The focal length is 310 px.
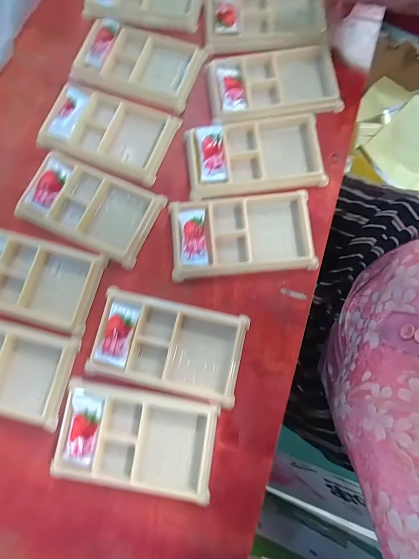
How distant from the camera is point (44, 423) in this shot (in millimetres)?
274

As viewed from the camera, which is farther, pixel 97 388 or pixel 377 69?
pixel 377 69

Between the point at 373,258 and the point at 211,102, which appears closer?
the point at 211,102

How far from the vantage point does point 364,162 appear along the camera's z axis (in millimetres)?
827

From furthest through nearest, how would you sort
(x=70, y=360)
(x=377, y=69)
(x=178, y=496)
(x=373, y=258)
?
(x=377, y=69), (x=373, y=258), (x=70, y=360), (x=178, y=496)

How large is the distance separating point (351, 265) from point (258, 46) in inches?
11.78

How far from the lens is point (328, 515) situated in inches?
22.34

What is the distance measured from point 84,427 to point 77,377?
43 mm

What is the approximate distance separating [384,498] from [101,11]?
1.760ft

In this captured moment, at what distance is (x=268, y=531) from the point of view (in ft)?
1.382

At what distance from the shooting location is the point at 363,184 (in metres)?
0.719

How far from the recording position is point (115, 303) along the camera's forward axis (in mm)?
286

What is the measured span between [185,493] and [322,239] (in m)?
0.258

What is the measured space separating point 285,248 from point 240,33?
0.248 metres

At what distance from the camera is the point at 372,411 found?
256 millimetres

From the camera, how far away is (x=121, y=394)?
10.72 inches

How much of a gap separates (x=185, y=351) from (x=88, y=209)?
0.171 meters

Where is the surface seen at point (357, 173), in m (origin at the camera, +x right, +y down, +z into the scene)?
(0.405, -0.289, 0.837)

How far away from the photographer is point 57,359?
284 mm

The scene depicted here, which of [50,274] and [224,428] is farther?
[50,274]

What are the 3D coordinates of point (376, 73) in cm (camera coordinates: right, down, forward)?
(48.5, -59.7, 89.0)

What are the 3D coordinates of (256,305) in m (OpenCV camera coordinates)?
(0.045, 0.024, 0.292)

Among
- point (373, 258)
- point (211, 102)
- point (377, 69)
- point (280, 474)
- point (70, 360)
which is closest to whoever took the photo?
point (70, 360)
